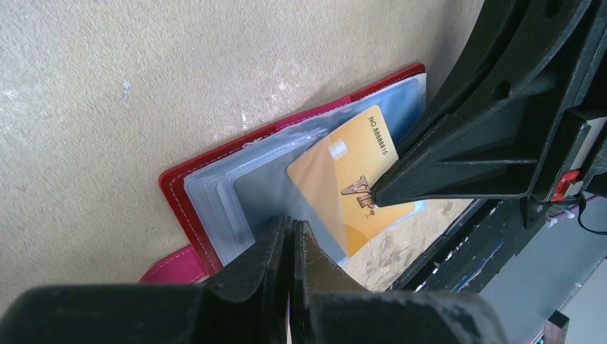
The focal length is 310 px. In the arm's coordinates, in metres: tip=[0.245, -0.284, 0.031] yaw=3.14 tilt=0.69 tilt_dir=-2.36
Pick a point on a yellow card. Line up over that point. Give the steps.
Yellow card: at (333, 173)
Spot straight below the gripper: (271, 204)
Error right in the picture ≈ 0.028 m
Error up in the picture ≈ 0.018 m
Picture right, in the arm's axes = (cos(yaw), sin(yaw)) = (cos(3.14), sin(3.14)) = (-1.000, 0.002)
Picture up, in the arm's axes = (-sin(yaw), cos(yaw)) = (-0.002, -1.000)
Move = error right × picture right + error up × picture up = 0.028 × (-1.000, 0.002) + 0.018 × (-0.002, -1.000) = (-0.028, -0.018) m
New position = tip + move = (0.245, -0.284) + (-0.028, -0.018) = (0.217, -0.302) m
Length of the move = √((-0.028)² + (-0.018)²) = 0.033 m
Lined up before moving (within 0.02 m)? 0.033 ≥ 0.02, so no
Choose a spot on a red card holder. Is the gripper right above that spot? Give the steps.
Red card holder: at (171, 178)
Spot straight below the gripper: (271, 204)
Error right in the picture ≈ -0.047 m
Error up in the picture ≈ 0.025 m
Picture right, in the arm's axes = (cos(yaw), sin(yaw)) = (cos(3.14), sin(3.14)) = (-1.000, 0.002)
Picture up, in the arm's axes = (-sin(yaw), cos(yaw)) = (-0.002, -1.000)
Move = error right × picture right + error up × picture up = -0.047 × (-1.000, 0.002) + 0.025 × (-0.002, -1.000) = (0.047, -0.025) m
New position = tip + move = (0.245, -0.284) + (0.047, -0.025) = (0.292, -0.309) m
Length of the move = √(0.047² + (-0.025)²) = 0.053 m
Lined up (within 0.02 m)? 0.053 ≥ 0.02, so no
